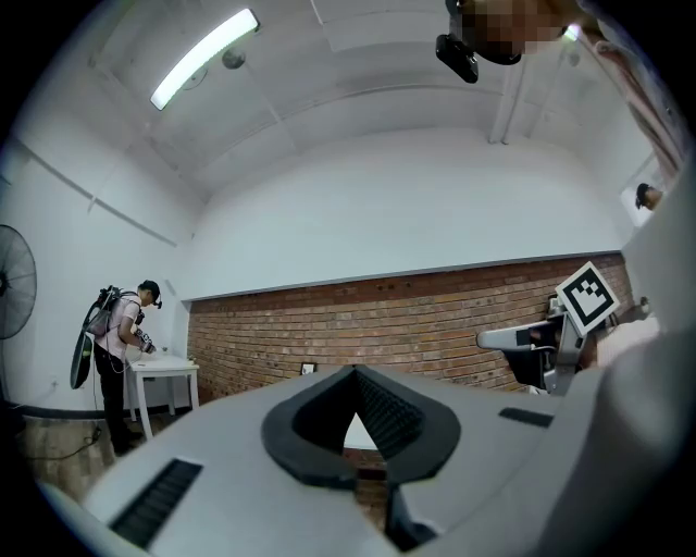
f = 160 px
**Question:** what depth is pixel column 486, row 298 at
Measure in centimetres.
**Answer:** 87.8 cm from the camera.

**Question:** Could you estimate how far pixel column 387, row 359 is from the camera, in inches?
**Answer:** That's 36.8 in.

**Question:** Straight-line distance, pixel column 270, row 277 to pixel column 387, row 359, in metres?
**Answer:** That's roughly 1.006 m.

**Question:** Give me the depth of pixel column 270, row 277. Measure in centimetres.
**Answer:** Somewhere near 117.3 cm.

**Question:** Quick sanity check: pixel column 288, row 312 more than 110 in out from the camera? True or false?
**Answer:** False

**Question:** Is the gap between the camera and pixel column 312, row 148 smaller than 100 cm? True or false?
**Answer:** False

